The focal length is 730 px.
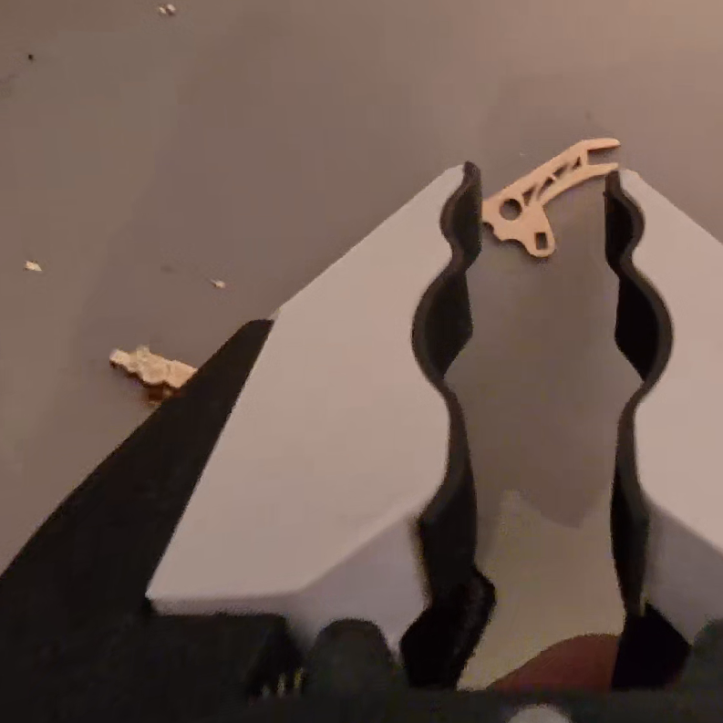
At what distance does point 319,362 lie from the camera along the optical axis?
0.302 feet

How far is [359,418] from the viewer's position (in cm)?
8.4

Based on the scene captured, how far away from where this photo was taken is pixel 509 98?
0.152m

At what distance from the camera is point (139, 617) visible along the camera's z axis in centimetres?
7.2

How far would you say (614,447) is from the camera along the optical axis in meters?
0.164

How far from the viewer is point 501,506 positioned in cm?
17.5
